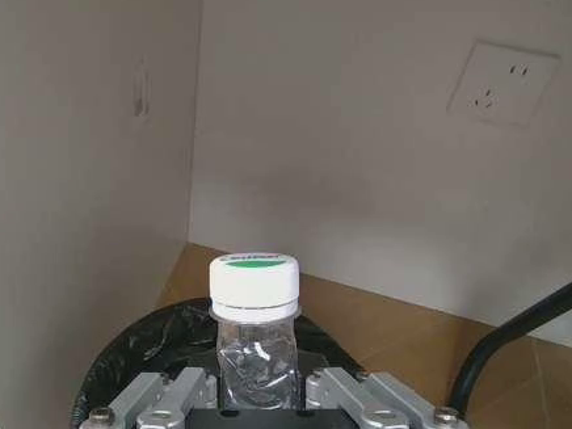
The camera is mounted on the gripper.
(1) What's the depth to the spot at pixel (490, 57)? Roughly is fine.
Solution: Roughly 595 mm.
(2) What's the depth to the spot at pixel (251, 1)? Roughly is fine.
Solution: It's about 592 mm away.
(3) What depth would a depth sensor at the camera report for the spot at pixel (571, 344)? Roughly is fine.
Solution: About 862 mm from the camera.
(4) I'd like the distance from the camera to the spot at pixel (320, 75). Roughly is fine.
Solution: 631 mm or so.
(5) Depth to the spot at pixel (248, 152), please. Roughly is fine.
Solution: Depth: 717 mm.
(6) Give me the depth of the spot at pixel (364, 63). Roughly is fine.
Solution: Maybe 616 mm.
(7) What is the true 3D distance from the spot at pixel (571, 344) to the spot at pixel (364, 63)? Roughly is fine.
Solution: About 586 mm apart.
